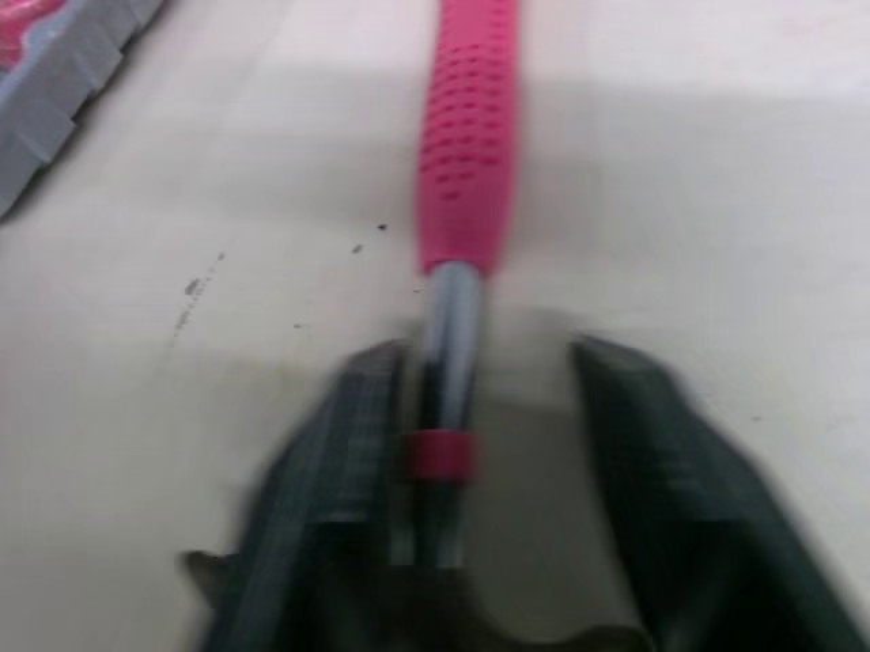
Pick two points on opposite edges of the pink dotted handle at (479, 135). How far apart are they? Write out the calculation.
Physical size ~ 1.9 cm
Opposite edges: (424, 133), (515, 137)
Apparent size = sqrt((515 - 424)**2 + (137 - 133)**2) = 91 px
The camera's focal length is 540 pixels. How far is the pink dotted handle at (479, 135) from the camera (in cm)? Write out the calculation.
Depth = focal length * physical size / apparent size = 540 * 1.9 / 91 = 11.3 cm
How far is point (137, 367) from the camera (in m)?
0.112
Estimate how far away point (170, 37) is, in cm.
15.0
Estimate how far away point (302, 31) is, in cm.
14.6
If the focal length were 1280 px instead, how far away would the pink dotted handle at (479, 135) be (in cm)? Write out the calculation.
Depth = focal length * physical size / apparent size = 1280 * 1.9 / 91 = 26.7 cm
